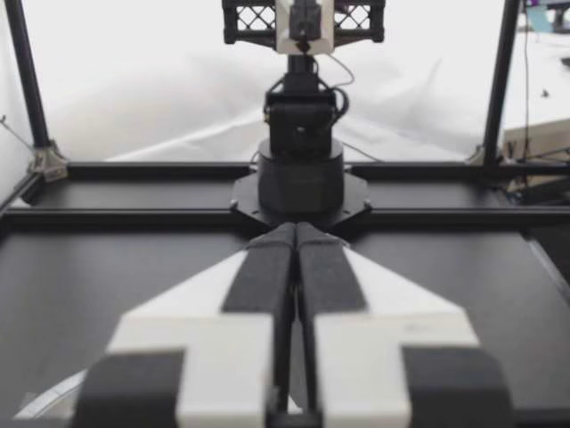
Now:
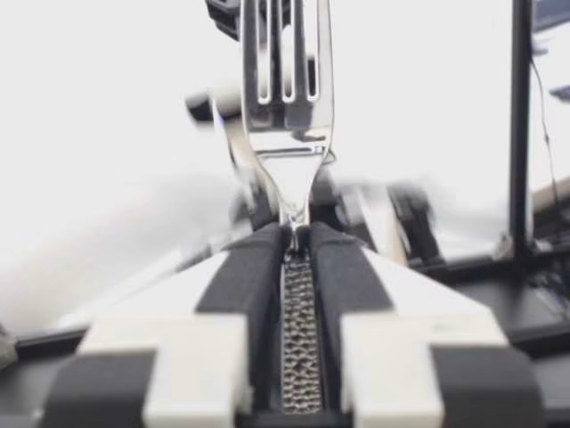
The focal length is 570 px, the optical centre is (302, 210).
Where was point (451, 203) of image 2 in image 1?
[443, 121]
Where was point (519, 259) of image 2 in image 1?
[488, 167]
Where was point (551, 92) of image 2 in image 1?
[562, 60]
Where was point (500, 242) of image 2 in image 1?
[474, 151]
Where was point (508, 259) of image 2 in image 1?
[478, 167]
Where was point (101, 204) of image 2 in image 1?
[155, 71]
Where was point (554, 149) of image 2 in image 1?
[547, 101]
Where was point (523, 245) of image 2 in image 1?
[492, 154]
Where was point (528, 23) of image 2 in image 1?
out of view
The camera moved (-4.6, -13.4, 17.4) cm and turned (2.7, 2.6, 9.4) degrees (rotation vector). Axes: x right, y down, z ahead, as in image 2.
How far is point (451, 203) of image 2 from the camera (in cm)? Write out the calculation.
In image 1: (443, 121)
Lens distortion: small
Corrected for the turn = (443, 121) rotated by (-2.7, -2.6, -9.4) degrees = (401, 130)
Disparity in y = 130 - 203 = -73 px
Pixels from centre = 130 - 210 = -80 px
Depth = (focal length * move down - pixels from centre * move ahead) / disparity = (570 * (-13.4) - (-80) * 17.4) / (-73) = (-7638 - (-1392)) / (-73) = -6246 / (-73) = 85.6 cm
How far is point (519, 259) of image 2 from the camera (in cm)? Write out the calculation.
In image 1: (488, 167)
Lens distortion: small
Corrected for the turn = (488, 167) rotated by (-2.7, -2.6, -9.4) degrees = (452, 167)
Disparity in y = 167 - 259 = -92 px
Pixels from centre = 167 - 210 = -43 px
Depth = (focal length * move down - pixels from centre * move ahead) / disparity = (570 * (-13.4) - (-43) * 17.4) / (-92) = (-7638 - (-748.2)) / (-92) = -6889.8 / (-92) = 74.9 cm
